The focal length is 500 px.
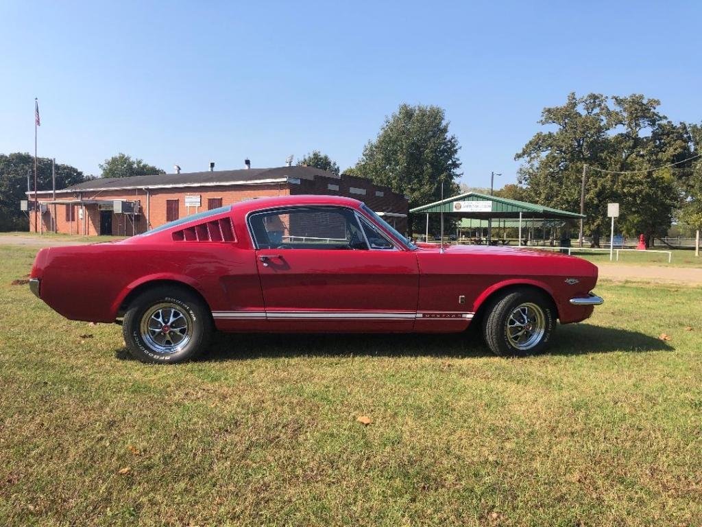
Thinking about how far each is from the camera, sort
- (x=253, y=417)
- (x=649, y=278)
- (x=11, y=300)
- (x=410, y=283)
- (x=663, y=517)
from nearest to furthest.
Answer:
(x=663, y=517), (x=253, y=417), (x=410, y=283), (x=11, y=300), (x=649, y=278)

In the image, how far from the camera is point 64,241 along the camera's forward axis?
3119cm

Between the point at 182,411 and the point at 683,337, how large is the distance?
5.49 metres

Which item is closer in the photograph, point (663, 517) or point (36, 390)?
point (663, 517)

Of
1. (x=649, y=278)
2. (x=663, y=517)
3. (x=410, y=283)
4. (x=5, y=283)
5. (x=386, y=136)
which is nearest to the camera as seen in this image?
(x=663, y=517)

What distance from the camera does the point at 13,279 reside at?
9.53 m

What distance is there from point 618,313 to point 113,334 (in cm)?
678

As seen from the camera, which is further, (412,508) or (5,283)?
(5,283)

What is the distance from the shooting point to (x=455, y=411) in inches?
132

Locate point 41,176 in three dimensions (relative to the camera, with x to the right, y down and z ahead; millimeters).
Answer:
(-44546, -12579, 72000)

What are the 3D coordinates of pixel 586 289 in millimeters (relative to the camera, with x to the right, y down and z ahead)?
(2284, 256, 4852)

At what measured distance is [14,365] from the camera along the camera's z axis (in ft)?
13.7

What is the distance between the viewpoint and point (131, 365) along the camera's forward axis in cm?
436

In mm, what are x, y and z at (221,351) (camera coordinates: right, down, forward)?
(-1263, 861, 4891)

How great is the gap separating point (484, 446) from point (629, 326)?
4.44 meters

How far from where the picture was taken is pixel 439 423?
3.16 meters

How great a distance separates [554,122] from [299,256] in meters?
50.2

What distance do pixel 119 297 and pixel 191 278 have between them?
2.16ft

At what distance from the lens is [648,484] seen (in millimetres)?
2492

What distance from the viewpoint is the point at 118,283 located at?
4.38 meters

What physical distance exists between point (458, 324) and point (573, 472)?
2.12m

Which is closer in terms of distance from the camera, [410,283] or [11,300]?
[410,283]

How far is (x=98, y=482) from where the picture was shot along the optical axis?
244cm
